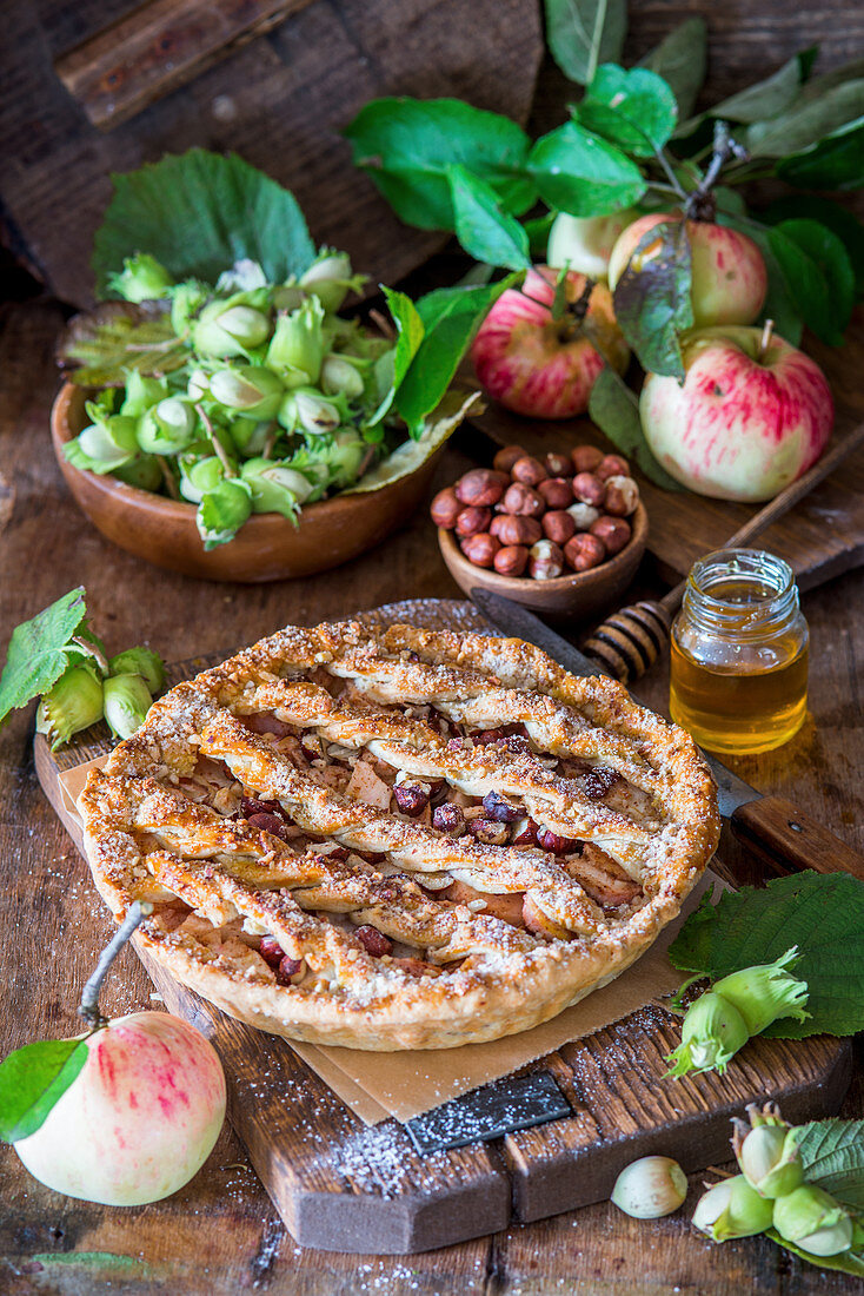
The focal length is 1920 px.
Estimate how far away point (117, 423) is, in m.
0.89
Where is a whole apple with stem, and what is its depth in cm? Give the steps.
Pixel: (737, 414)
Endpoints: (644, 427), (830, 401)
Apparent size = sqrt((830 - 644)**2 + (427 - 401)**2) = 188 px
Actual size ~ 8.9 cm
Distance = focal length * actual size / apparent size = 1920 * 8.9 / 188 = 90.9 cm
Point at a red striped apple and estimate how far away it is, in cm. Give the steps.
Pixel: (131, 1113)
Endpoints: (59, 1191), (204, 1038)
Apparent size = sqrt((204 - 59)**2 + (1191 - 1038)**2) = 211 px
Actual size ~ 7.2 cm
Distance = focal length * actual size / apparent size = 1920 * 7.2 / 211 = 65.5 cm
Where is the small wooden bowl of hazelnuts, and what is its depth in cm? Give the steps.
Pixel: (544, 529)
Endpoints: (433, 518), (645, 534)
Apparent size = sqrt((645 - 433)**2 + (534 - 518)**2) = 213 px
Actual size ~ 9.7 cm
Distance = focal length * actual size / apparent size = 1920 * 9.7 / 213 = 87.4 cm
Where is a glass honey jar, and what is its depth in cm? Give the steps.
Pixel: (739, 653)
Endpoints: (737, 752), (743, 549)
Apparent size = sqrt((743 - 737)**2 + (752 - 549)**2) = 203 px
Actual size ~ 8.6 cm
Distance = focal length * actual size / apparent size = 1920 * 8.6 / 203 = 81.3 cm
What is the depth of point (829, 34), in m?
1.07
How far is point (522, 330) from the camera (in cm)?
96.8
